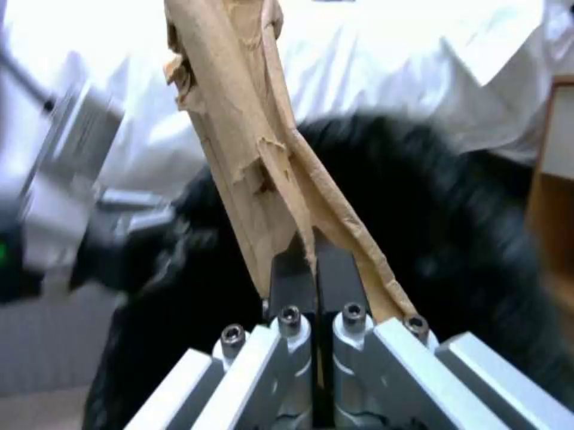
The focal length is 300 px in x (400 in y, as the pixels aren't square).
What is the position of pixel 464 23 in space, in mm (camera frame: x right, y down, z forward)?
(344, -273, 563)

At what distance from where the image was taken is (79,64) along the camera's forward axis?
0.42m

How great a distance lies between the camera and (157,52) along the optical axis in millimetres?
450

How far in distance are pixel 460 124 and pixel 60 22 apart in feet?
2.35

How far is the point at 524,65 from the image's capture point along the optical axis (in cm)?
54.5

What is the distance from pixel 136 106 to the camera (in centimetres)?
44.4

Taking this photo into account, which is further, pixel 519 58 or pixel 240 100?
pixel 519 58

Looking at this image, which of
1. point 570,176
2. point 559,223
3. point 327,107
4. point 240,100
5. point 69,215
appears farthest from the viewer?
point 559,223

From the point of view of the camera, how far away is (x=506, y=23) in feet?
1.68

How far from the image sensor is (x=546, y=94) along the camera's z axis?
64.3 cm

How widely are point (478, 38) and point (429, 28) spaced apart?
92 mm

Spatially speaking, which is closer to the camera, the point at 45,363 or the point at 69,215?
the point at 69,215

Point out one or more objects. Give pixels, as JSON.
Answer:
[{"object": "tan paper wad", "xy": [263, 155]}]

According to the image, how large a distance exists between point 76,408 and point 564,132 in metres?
1.08

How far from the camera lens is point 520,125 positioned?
63.3cm

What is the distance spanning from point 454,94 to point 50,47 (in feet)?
2.27

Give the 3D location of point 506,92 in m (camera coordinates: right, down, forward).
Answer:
(0.445, -0.182, 0.591)

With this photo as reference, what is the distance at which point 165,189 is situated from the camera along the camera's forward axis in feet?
1.63
